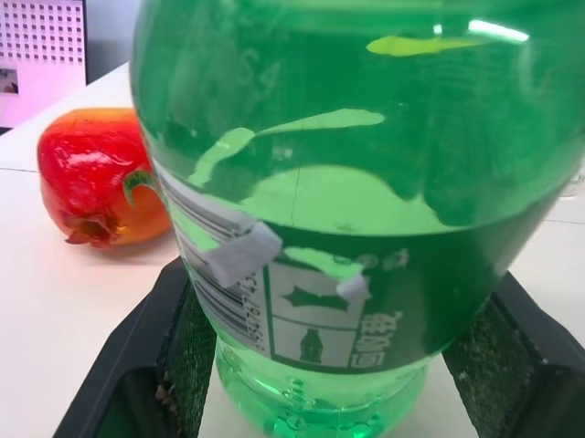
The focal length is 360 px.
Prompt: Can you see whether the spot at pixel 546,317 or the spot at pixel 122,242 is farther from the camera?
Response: spot at pixel 122,242

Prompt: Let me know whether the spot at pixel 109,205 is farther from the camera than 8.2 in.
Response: No.

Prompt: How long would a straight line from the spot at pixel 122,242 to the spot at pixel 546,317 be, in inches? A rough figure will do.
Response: 7

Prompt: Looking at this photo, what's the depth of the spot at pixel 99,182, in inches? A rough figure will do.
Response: 6

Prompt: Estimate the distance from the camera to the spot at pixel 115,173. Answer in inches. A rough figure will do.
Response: 6

